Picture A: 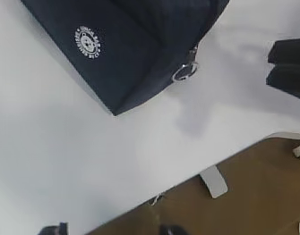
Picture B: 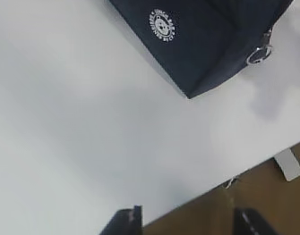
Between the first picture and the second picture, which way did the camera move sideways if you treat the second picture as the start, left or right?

right

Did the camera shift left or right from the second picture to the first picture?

right

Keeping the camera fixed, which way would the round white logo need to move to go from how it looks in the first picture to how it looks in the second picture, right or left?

right

